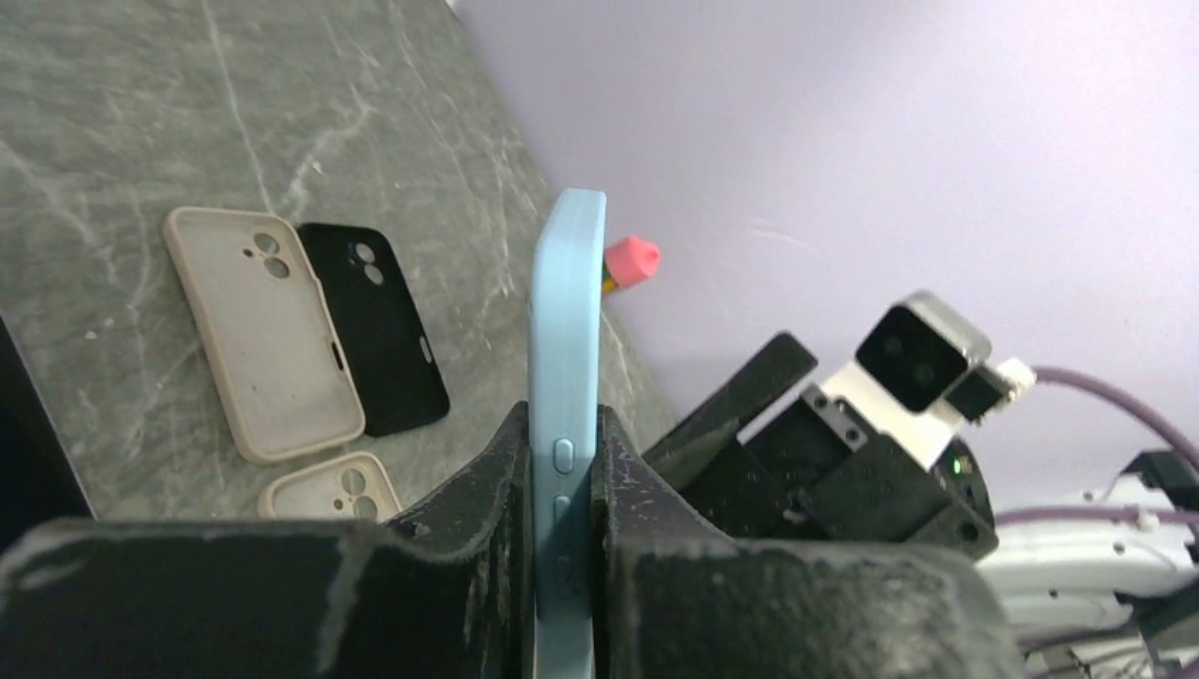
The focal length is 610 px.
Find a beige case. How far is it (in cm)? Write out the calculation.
Location: (284, 382)
Opposite edges: (225, 211), (308, 452)
Size in pixels = sqrt((308 - 225)**2 + (452 - 211)**2) = 255 px
True size ~ 15.4 cm
Distance from the camera = focal length * true size / size in pixels = 610 * 15.4 / 255 = 36.8 cm
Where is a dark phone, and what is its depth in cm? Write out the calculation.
Location: (368, 297)
Opposite edges: (344, 226), (411, 427)
Size in pixels = sqrt((411 - 344)**2 + (427 - 226)**2) = 212 px
True size ~ 15.4 cm
Distance from the camera = focal length * true size / size in pixels = 610 * 15.4 / 212 = 44.3 cm
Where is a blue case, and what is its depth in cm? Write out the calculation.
Location: (567, 260)
Opposite edges: (530, 433), (595, 435)
Size in pixels = sqrt((595 - 530)**2 + (435 - 433)**2) = 65 px
True size ~ 1.1 cm
Distance from the camera = focal length * true size / size in pixels = 610 * 1.1 / 65 = 10.3 cm
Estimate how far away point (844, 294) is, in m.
0.701
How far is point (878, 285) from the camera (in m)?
0.686
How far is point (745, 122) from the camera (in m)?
0.696
